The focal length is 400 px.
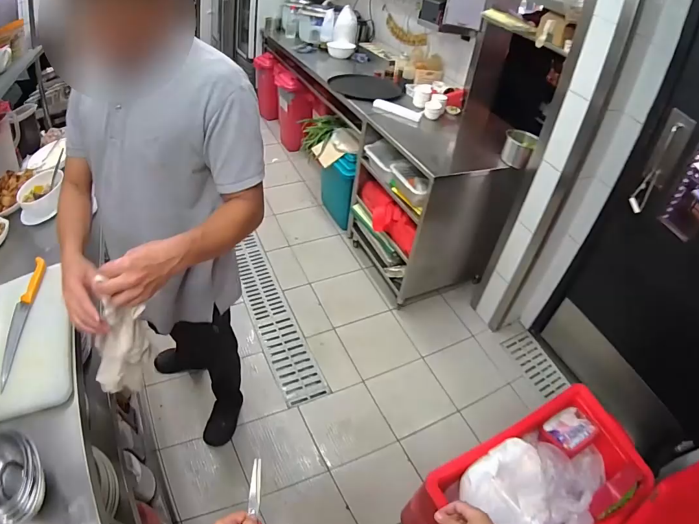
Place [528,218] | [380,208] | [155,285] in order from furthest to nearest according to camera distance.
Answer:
[380,208] > [528,218] > [155,285]

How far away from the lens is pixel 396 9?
2151 mm

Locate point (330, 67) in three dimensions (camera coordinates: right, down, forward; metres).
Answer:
(-0.144, -1.267, 2.381)

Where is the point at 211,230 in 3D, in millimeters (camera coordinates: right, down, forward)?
(-228, -53, 631)

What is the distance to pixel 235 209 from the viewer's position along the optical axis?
68.6cm

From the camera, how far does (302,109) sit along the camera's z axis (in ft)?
8.560

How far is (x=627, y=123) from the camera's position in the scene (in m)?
1.113

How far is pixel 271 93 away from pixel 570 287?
261.4cm

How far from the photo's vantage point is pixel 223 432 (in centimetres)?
135.2

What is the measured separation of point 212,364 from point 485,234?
53.24 inches

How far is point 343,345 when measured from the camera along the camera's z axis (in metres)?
1.756

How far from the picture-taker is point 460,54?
1791 mm

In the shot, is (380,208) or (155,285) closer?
(155,285)

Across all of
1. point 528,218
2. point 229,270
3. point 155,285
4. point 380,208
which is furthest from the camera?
point 380,208

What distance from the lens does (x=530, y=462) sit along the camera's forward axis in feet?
2.952

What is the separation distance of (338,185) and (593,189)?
1.291m

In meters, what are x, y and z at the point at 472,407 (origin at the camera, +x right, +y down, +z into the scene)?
(0.517, 0.618, 1.561)

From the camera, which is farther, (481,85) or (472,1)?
(481,85)

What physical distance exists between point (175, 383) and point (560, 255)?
1.713 meters

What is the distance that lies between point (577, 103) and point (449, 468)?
1.232m

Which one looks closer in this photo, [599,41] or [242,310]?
[599,41]

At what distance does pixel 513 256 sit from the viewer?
5.332 ft

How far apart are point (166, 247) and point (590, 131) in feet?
4.375
